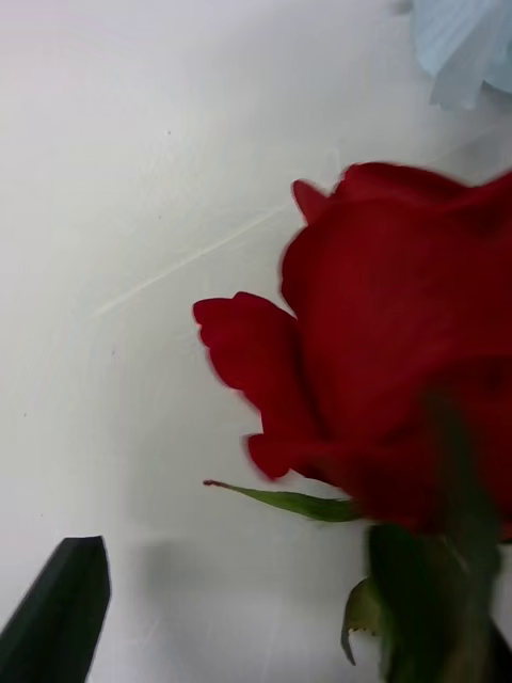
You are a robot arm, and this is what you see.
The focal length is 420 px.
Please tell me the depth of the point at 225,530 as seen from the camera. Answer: 0.121 m
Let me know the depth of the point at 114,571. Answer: 0.125 m
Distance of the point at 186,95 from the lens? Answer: 0.134 m
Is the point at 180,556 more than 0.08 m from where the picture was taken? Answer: Yes
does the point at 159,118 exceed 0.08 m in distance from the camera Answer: Yes
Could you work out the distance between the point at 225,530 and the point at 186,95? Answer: 0.136 m
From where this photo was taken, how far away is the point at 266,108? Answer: 0.129 m
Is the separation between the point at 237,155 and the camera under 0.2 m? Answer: Yes
